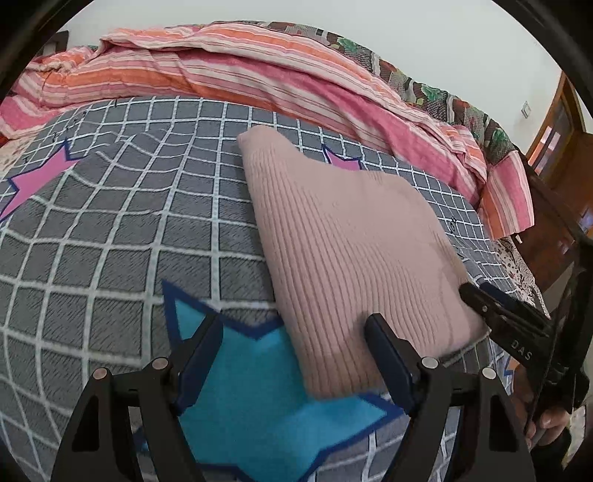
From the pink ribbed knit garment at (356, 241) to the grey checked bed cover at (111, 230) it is 186 mm.
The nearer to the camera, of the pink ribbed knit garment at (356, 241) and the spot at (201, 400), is the spot at (201, 400).
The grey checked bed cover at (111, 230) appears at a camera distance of 132 mm.
